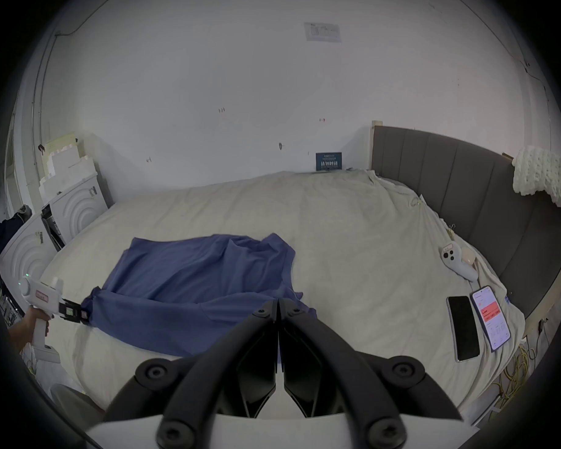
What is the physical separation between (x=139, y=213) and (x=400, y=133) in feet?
4.689

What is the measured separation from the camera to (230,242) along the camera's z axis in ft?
1.394

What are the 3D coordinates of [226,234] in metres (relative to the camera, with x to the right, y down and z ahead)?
(-0.154, 0.029, 0.479)

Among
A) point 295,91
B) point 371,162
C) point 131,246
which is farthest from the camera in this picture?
point 371,162

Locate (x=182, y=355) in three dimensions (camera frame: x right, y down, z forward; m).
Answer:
(-0.172, 0.229, 0.217)

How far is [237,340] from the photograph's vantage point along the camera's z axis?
0.203ft

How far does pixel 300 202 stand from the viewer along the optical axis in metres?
0.659

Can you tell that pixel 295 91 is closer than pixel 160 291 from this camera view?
No

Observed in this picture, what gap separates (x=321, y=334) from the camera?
0.213ft

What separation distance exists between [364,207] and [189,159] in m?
1.104

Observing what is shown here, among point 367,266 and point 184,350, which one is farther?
point 367,266

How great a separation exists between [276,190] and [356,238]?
455 mm

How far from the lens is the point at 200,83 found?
0.775 meters

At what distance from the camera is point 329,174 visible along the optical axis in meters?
0.966

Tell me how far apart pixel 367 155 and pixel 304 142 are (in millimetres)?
458

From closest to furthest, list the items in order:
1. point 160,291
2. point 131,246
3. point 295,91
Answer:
1. point 160,291
2. point 131,246
3. point 295,91

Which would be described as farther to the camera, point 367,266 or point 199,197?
point 199,197

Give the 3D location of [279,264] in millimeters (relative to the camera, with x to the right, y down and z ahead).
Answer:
(-2, 91, 386)

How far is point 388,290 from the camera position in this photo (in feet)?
0.985

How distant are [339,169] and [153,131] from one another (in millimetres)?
1335

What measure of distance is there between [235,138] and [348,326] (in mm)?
1103

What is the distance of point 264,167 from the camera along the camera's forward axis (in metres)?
1.092

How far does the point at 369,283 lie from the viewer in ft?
1.066
